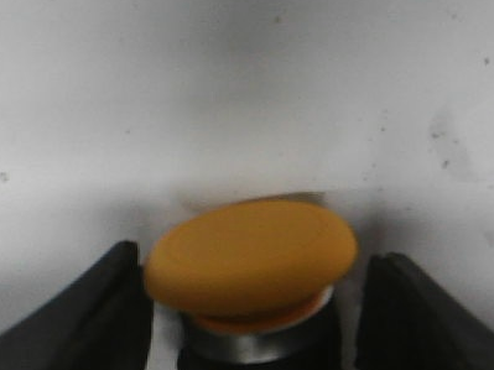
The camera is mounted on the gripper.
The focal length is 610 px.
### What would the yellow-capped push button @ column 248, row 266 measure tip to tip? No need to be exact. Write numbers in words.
Four centimetres

